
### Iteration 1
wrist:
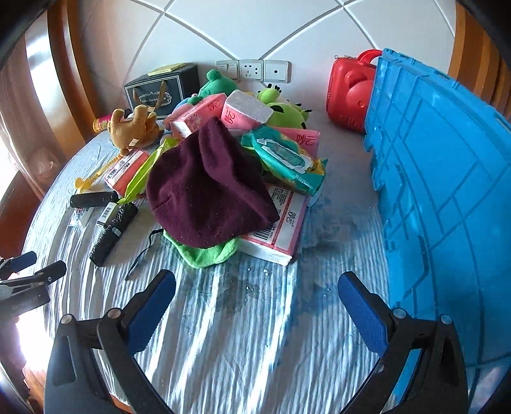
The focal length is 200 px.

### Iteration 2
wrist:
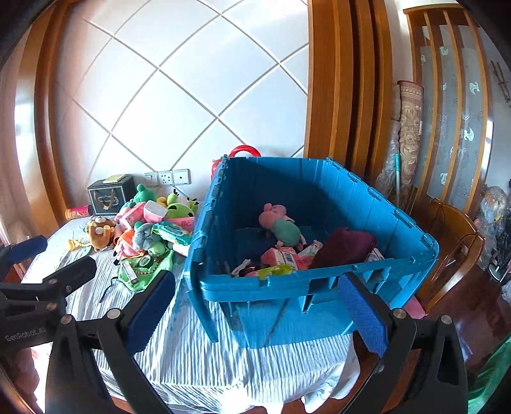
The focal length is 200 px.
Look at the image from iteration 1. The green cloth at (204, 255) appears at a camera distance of 11.9 inches.
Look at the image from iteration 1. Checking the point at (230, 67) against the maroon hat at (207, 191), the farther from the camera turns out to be the point at (230, 67).
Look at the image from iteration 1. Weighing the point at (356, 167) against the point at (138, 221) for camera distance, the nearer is the point at (138, 221).
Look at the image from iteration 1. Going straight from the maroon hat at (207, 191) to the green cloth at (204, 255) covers 4.0 inches.
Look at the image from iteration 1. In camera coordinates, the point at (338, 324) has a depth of 9.6 inches.
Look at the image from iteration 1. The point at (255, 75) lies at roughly 22.1 inches from the camera.
